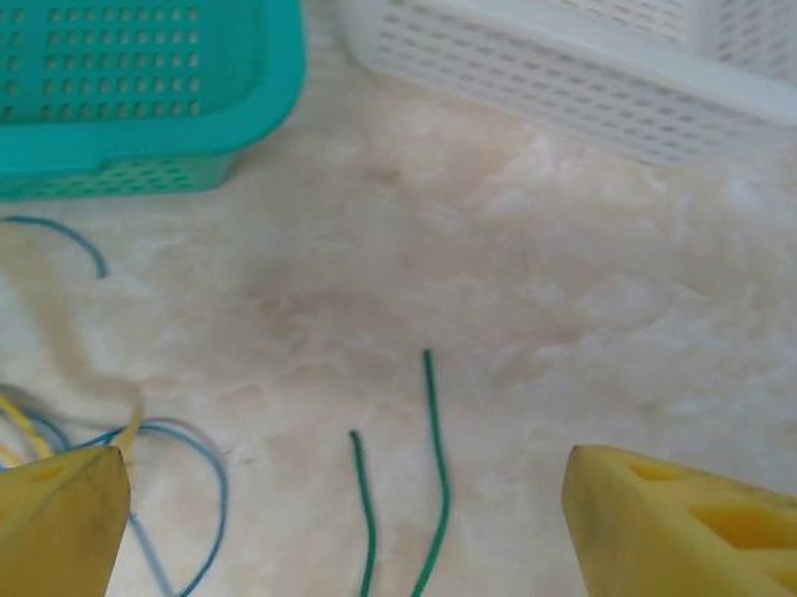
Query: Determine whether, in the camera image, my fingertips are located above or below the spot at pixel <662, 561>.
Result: Above.
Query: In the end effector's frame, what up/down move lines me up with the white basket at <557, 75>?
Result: 4.2 cm up.
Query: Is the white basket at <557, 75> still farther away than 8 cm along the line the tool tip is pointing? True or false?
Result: True.
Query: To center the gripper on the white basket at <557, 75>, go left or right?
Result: Right.
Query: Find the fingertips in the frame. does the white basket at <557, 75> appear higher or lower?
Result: Higher.
